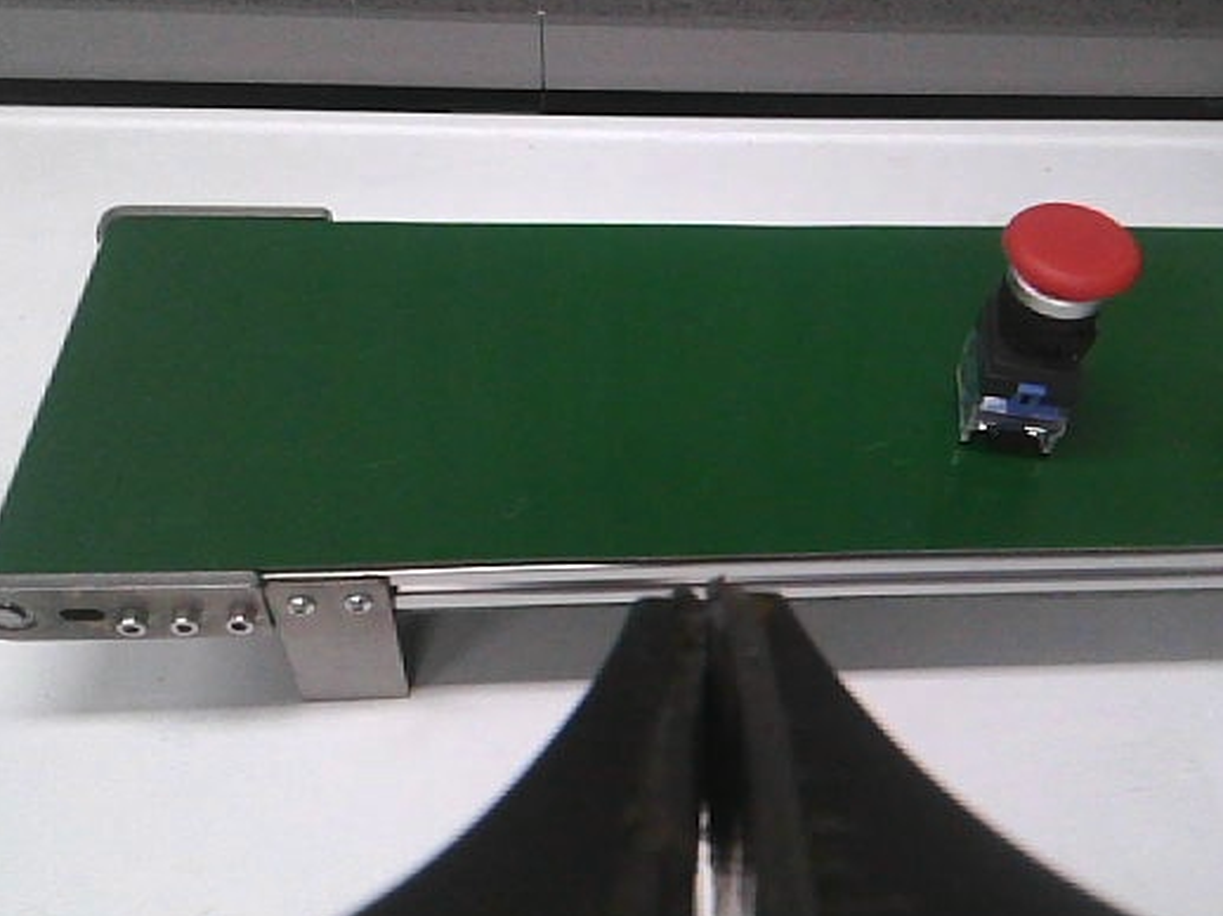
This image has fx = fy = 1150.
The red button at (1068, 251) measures 4 centimetres across.
